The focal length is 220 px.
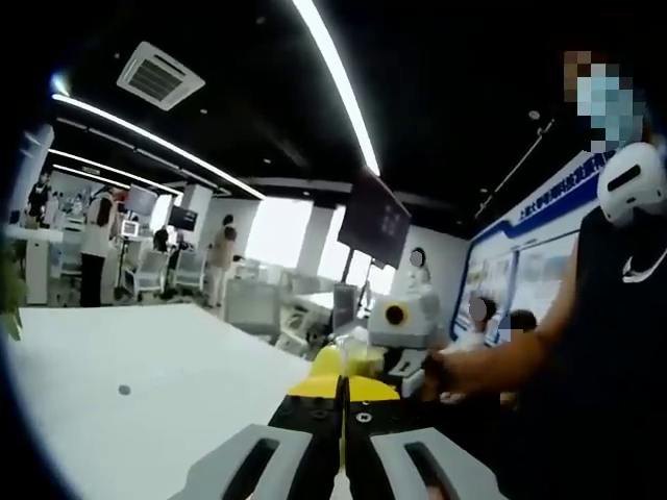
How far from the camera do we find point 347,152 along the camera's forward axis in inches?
118.01

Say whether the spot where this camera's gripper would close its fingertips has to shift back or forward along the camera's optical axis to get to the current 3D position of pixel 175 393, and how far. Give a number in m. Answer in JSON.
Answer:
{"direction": "forward", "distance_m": 0.248}

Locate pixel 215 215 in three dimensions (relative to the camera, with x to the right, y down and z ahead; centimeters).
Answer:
(-383.2, -167.0, 559.6)

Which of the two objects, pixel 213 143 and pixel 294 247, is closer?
pixel 213 143

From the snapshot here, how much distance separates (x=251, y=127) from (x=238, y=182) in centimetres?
200.7

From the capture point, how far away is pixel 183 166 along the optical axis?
3.83 metres

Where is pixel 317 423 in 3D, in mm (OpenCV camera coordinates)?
(-10, 56, 67)

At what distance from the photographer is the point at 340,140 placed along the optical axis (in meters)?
2.71

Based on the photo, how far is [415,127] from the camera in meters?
2.01

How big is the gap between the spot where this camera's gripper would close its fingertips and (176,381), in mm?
595

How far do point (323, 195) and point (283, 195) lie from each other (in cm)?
116.4

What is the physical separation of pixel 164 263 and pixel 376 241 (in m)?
2.46

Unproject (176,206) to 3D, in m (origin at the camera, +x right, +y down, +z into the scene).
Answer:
(-2.582, -0.996, 2.566)

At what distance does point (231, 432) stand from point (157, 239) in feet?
8.17

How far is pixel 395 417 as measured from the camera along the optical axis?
2.71 inches

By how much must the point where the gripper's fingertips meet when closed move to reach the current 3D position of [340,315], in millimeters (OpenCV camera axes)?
(-17, 152, 887)

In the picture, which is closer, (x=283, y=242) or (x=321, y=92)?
(x=321, y=92)

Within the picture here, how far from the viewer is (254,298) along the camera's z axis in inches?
59.39

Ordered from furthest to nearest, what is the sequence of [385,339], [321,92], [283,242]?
1. [283,242]
2. [321,92]
3. [385,339]

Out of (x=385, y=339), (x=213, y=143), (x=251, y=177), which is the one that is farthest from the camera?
(x=251, y=177)

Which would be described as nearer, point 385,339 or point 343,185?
point 385,339

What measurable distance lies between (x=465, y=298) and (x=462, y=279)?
64.1 centimetres

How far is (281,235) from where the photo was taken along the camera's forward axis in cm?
509.7

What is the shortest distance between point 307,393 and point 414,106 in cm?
245.4

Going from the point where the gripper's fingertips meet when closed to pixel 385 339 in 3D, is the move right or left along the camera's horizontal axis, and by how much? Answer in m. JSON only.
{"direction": "right", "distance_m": 0.054}

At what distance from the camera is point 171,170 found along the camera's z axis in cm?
384.9

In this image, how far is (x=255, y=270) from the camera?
421.2cm
